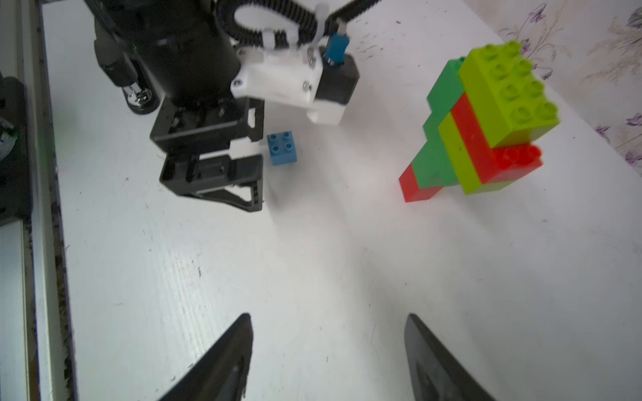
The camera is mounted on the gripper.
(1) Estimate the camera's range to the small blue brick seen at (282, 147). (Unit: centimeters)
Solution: 28 centimeters
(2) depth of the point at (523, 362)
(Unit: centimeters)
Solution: 23 centimeters
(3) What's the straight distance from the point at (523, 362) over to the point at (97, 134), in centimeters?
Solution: 54 centimeters
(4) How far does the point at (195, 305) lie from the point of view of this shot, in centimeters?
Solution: 22 centimeters
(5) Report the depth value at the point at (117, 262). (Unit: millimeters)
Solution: 234 millimeters
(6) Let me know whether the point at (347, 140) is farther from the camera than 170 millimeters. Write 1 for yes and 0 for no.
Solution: 1
